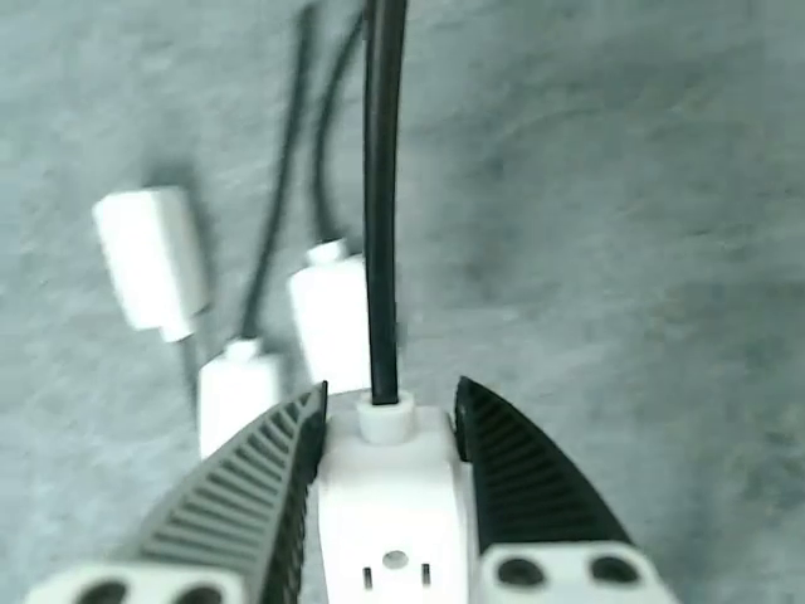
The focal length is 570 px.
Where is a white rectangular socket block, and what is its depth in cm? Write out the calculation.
Location: (328, 290)
Edge pixels: (325, 245), (334, 393)
Size in the image = √((334 - 325)² + (393 - 245)²) = 148 px
Real size ≈ 5.7 cm
Distance from the camera = focal length × real size / size in the image = 570 × 5.7 / 148 = 22.0 cm
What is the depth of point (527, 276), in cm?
22.1
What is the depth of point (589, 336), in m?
0.226
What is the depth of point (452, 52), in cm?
20.2
